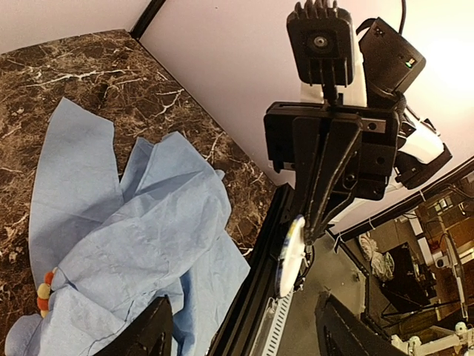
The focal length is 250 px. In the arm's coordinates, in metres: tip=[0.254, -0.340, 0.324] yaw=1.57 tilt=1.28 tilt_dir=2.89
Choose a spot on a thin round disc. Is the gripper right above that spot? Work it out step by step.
Thin round disc: pixel (292, 255)
Spot straight below the gripper: (93, 337)
Gap right in the image ≈ 0.022 m
Gap up in the image ≈ 0.028 m
Image right, in the arm's axes = (cos(yaw), sin(yaw)) = (cos(1.57), sin(1.57)) = (0.001, 1.000)
Image up, in the arm's axes = (-sin(yaw), cos(yaw)) = (-1.000, 0.001)
Move = gap right × image right + gap up × image up = 0.022 × (0.001, 1.000) + 0.028 × (-1.000, 0.001) = (-0.028, 0.022) m
Target = tip + move = (0.254, -0.340) + (-0.028, 0.022) = (0.226, -0.318) m
Length of the move = √((-0.028)² + 0.022²) = 0.036 m
Lined up (within 0.02 m)? 0.036 ≥ 0.02, so no
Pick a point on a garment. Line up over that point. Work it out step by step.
Garment: pixel (157, 240)
Spot straight below the gripper: (93, 337)
Gap right in the image ≈ 0.039 m
Gap up in the image ≈ 0.140 m
Image right, in the arm's axes = (cos(yaw), sin(yaw)) = (cos(1.57), sin(1.57)) = (0.001, 1.000)
Image up, in the arm's axes = (-sin(yaw), cos(yaw)) = (-1.000, 0.001)
Move = gap right × image right + gap up × image up = 0.039 × (0.001, 1.000) + 0.140 × (-1.000, 0.001) = (-0.140, 0.039) m
Target = tip + move = (0.254, -0.340) + (-0.140, 0.039) = (0.114, -0.301) m
Length of the move = √((-0.140)² + 0.039²) = 0.145 m
Already lined up (within 0.02 m)? 0.145 ≥ 0.02, so no
